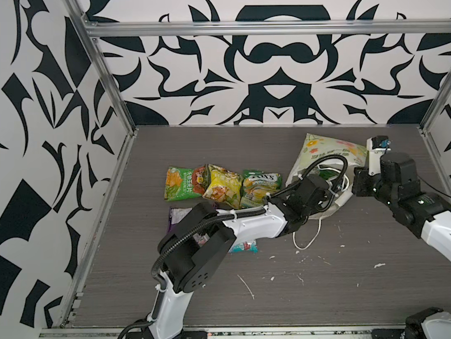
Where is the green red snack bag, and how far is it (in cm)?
(182, 183), 102.4 cm
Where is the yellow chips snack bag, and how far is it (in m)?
(224, 186), 0.978 m
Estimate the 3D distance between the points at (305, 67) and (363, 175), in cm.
51.0
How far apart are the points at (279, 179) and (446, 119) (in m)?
0.671
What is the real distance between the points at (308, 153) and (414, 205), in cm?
40.6
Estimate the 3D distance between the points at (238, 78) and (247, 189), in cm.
40.0
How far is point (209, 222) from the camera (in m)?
0.552
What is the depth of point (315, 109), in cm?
122.8
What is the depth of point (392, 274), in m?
0.869
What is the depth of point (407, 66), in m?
1.082
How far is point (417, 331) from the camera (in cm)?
66.3
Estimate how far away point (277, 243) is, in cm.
91.6
